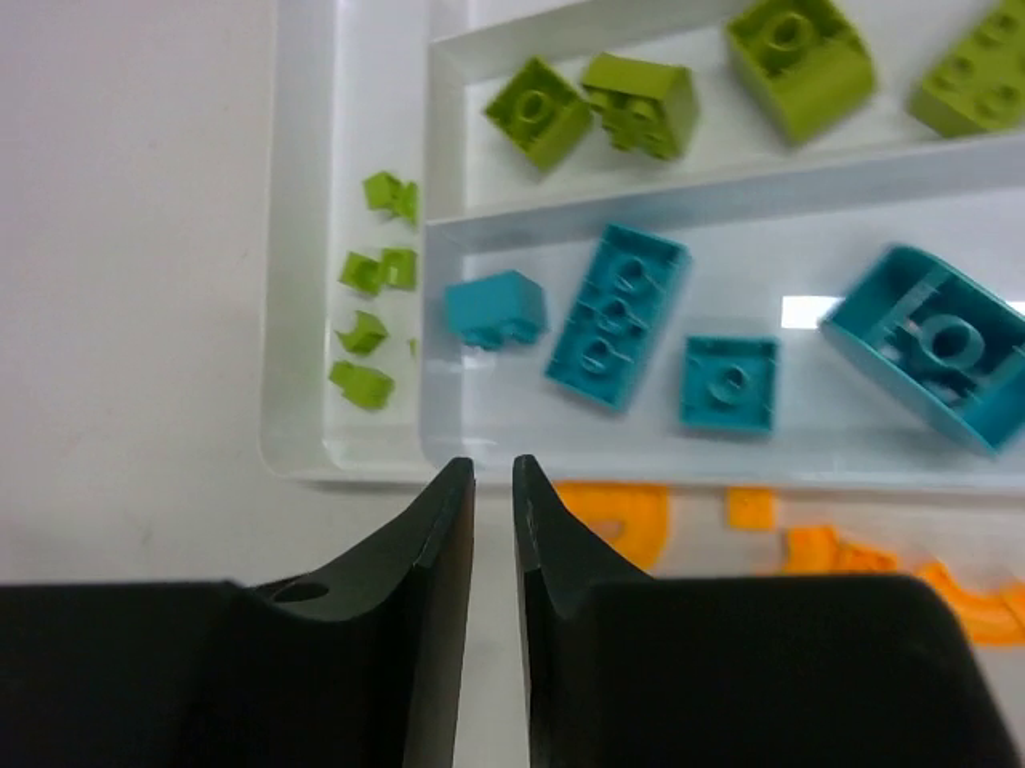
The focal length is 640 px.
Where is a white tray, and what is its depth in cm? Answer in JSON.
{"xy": [346, 127], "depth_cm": 32.4}
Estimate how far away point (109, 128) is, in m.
0.410
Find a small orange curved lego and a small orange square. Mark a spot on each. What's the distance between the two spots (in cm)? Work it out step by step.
Small orange curved lego: at (812, 544), depth ~ 21.7 cm
Small orange square: at (748, 504), depth ~ 22.5 cm
Offset in the image plane ~ 2.3 cm
Depth offset = 22.5 - 21.7 = 0.8 cm
Total distance = sqrt(offset in the image plane**2 + depth offset**2) = sqrt(2.3**2 + 0.8**2) = 2.4 cm
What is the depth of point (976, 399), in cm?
16.9
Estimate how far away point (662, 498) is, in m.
0.241
